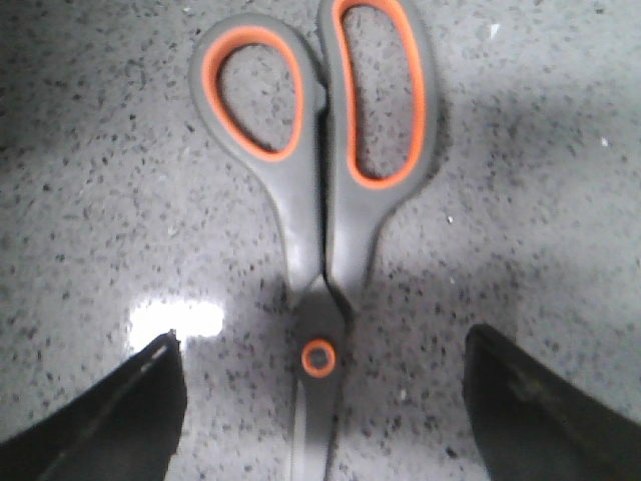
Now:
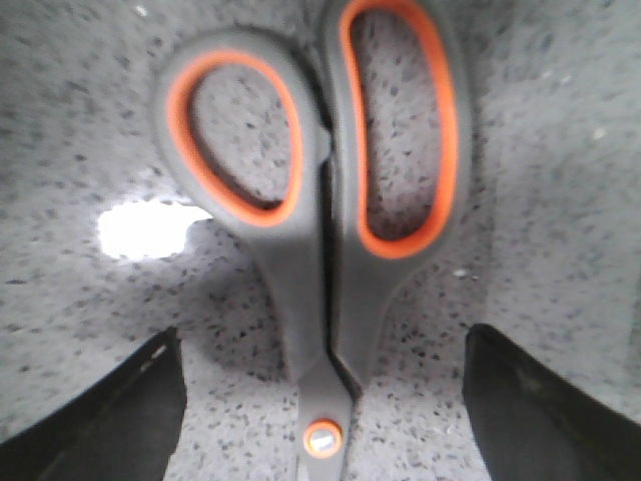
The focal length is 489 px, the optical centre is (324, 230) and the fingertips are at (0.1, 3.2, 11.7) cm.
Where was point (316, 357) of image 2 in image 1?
[313, 276]
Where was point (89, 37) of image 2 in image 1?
[148, 28]
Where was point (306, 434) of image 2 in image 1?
[304, 353]
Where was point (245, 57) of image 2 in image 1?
[262, 33]
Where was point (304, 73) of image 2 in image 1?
[307, 50]
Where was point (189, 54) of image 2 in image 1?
[219, 29]
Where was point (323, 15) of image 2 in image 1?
[320, 7]
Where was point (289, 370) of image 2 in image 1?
[291, 288]
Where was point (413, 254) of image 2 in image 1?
[393, 184]
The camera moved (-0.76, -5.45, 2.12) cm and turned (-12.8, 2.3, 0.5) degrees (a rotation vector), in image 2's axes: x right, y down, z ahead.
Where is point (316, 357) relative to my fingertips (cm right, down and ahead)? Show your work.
In image 1: (313, 276)
Lens distortion: small
Without the rotation = (313, 276) rotated by (12.8, -2.3, -0.5) degrees = (293, 166)
Shift in y = 166 - 357 = -191 px
Pixels from centre = 166 - 230 = -64 px
Depth = (focal length × move down - pixels from centre × move ahead) / shift = (489 × (-5.45) - (-64) × 2.12) / (-191) = (-2665.05 - (-135.68)) / (-191) = -2529.37 / (-191) = 13.2 cm
Right of the camera = (x - centre x) × depth / focal length = (316 - 324) × 13.2 / 489 = -0.2 cm
Down from the camera = (y - centre y) × depth / focal length = (357 - 230) × 13.2 / 489 = 3.4 cm
Offset = (right, down, depth) - fingertips = (-0.2, 3.4, 13.2) - (0.1, 3.2, 11.7) = (-0.3, 0.2, 1.5) cm
Between the fingers? maybe
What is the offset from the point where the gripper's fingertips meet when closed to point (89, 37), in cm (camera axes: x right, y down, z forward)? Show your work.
In image 1: (148, 28)
Lens distortion: small
Without the rotation = (148, 28) rotated by (12.8, -2.3, -0.5) degrees = (98, -119)
Shift in y = -119 - 37 = -156 px
Pixels from centre = -119 - 230 = -349 px
Depth = (focal length × move down - pixels from centre × move ahead) / shift = (489 × (-5.45) - (-349) × 2.12) / (-156) = (-2665.05 - (-739.88)) / (-156) = -1925.17 / (-156) = 12.3 cm
Right of the camera = (x - centre x) × depth / focal length = (89 - 324) × 12.3 / 489 = -5.9 cm
Down from the camera = (y - centre y) × depth / focal length = (37 - 230) × 12.3 / 489 = -4.9 cm
Offset = (right, down, depth) - fingertips = (-5.9, -4.9, 12.3) - (0.1, 3.2, 11.7) = (-6.0, -8.1, 0.6) cm
Between the fingers? no
